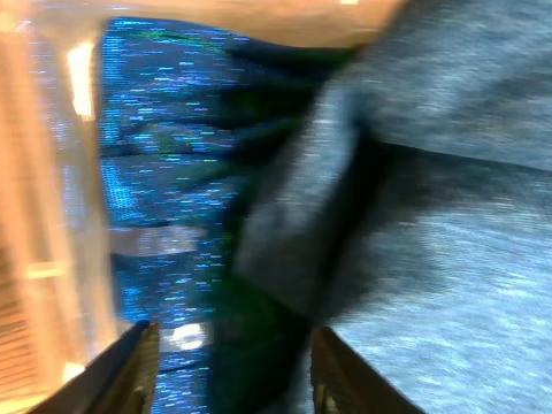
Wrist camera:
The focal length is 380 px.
> Test item: indicate whether the denim at (421, 235) is located left or right of the gripper.
Right, I think.
> Distance from the jaw tips to the denim at (421, 235) along the approach axis? (in millimetres) Roughly is fine.
Approximately 12 millimeters.
> Operator here: in the gripper camera, should I jog up or down to aim at the denim at (421, 235)?
The gripper should go up.
